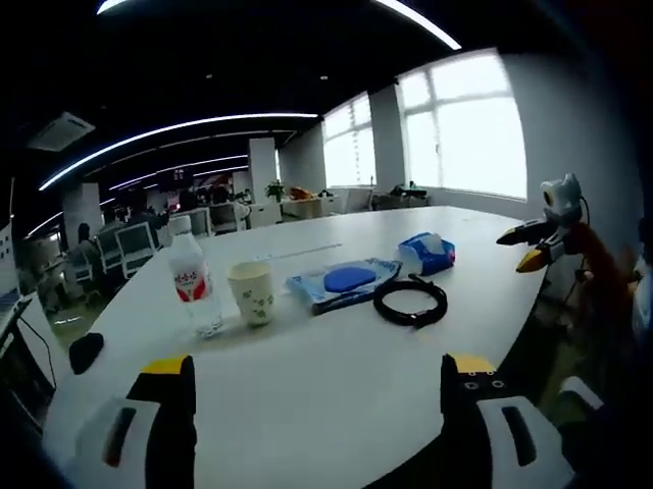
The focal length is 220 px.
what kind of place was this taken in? it looks like an open office with a dark ceiling, strip lights and bright windows.
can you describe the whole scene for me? a clear bottle with a red and white label, a patterned paper cup, two blue packs and a coiled black cable sit on a white table. gripper jaws with yellow parts show at the bottom, and another gripper reaches in from the right. behind them is an office with chairs, people on the left and bright windows.
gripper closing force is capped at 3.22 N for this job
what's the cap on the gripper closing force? it's capped at 3.22 N.
I need to know which of the point at (452, 153) and the point at (499, 291) is farther from the camera. the point at (452, 153)
Give me the range from the camera to the table at (337, 408). 0.17 metres
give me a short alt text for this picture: wide-angle view past two gripper jaws of a few everyday items on a white surface, with another robot gripper off to the right.
